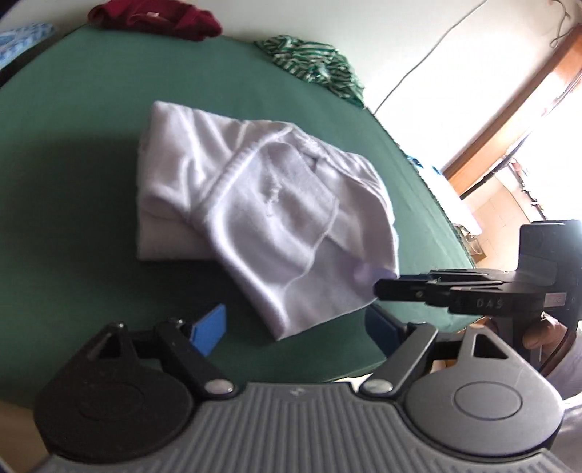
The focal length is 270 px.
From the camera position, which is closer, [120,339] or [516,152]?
[120,339]

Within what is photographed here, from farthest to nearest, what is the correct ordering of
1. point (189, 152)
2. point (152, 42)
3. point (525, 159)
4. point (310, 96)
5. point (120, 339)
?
1. point (525, 159)
2. point (310, 96)
3. point (152, 42)
4. point (189, 152)
5. point (120, 339)

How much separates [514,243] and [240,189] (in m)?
2.69

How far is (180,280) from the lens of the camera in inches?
6.33

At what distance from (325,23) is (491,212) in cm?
238.7

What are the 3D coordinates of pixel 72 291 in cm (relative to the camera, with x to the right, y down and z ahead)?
(-13.2, 2.8, 11.5)

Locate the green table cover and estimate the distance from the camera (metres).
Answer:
(73,163), 0.157 metres

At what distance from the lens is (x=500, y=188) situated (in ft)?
6.58

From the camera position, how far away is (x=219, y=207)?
154 millimetres

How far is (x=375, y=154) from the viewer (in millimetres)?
471

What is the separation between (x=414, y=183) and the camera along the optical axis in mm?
495

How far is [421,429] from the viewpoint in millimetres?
41

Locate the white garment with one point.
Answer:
[251, 203]

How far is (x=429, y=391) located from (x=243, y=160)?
6.71 inches

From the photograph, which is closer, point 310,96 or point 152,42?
point 152,42

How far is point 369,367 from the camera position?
19.4cm

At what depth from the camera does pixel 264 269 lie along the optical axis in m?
0.16

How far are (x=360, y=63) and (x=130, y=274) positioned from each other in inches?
35.82

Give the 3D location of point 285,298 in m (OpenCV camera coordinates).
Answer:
(-0.009, 0.036, 0.173)
